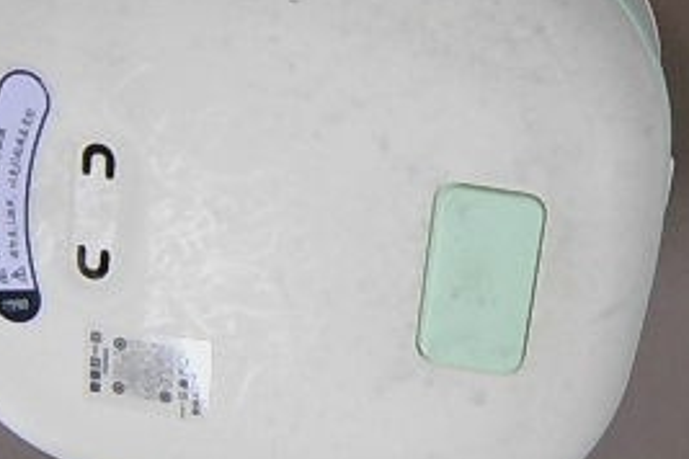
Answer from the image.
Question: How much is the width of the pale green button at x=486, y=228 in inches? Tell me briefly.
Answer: In reality, the pale green button at x=486, y=228 is 1.0 inches wide.

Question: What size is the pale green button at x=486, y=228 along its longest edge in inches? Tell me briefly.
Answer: Taking its longest dimension, the pale green button at x=486, y=228 measures about 1.8 inches.

